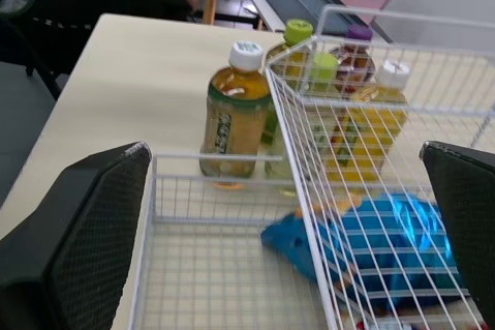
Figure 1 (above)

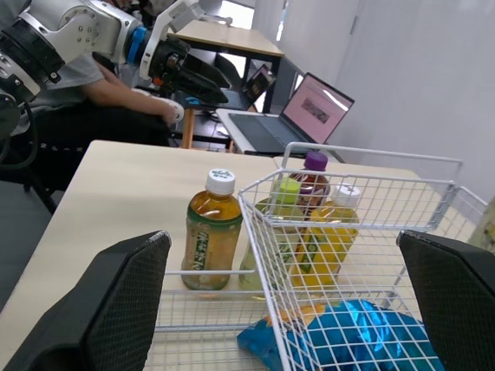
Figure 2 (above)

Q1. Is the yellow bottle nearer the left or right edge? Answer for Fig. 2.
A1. Right.

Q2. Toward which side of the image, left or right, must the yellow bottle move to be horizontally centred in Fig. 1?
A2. Left.

